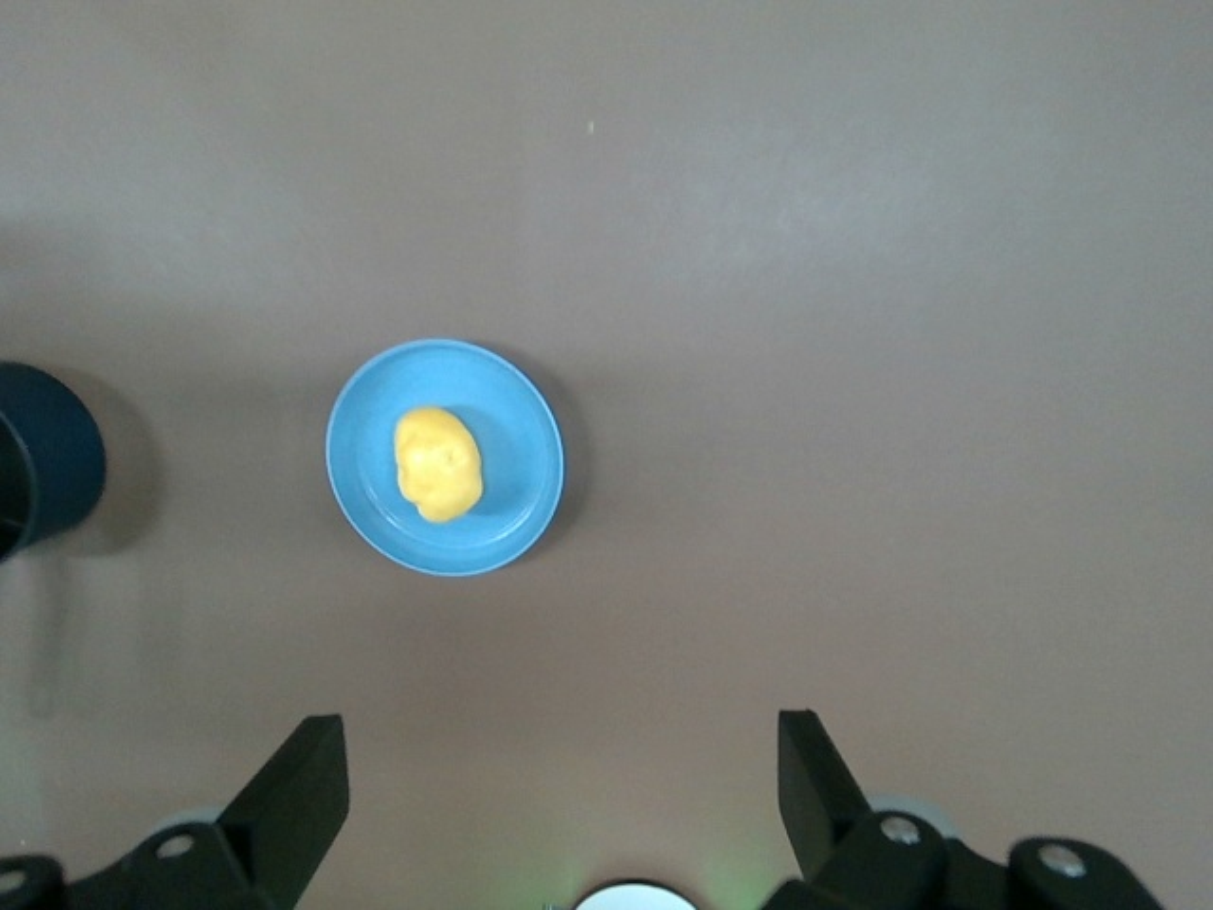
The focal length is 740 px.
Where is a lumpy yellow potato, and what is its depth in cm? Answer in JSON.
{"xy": [440, 478], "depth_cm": 56.5}
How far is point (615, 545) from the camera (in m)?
0.621
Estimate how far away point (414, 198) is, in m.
0.569
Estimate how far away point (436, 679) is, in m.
0.666
